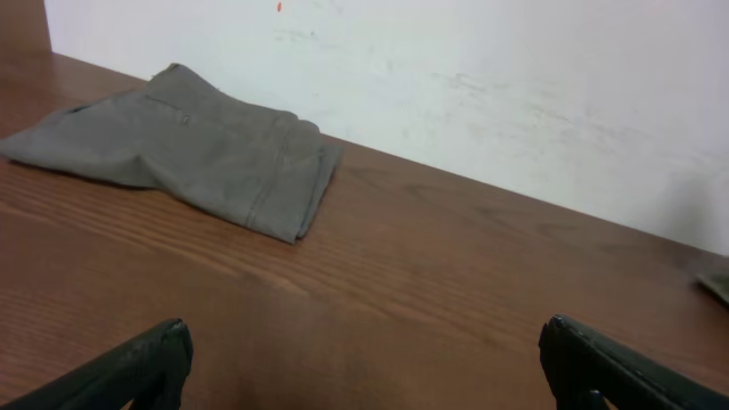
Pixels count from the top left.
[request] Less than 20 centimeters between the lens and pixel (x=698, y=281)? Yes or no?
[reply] no
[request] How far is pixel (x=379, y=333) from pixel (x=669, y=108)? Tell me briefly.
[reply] The distance separating pixel (x=379, y=333) and pixel (x=669, y=108) is roughly 54 centimeters.
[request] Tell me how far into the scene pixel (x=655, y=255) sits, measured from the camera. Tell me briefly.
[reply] The distance between the lens and pixel (x=655, y=255) is 58 centimeters.
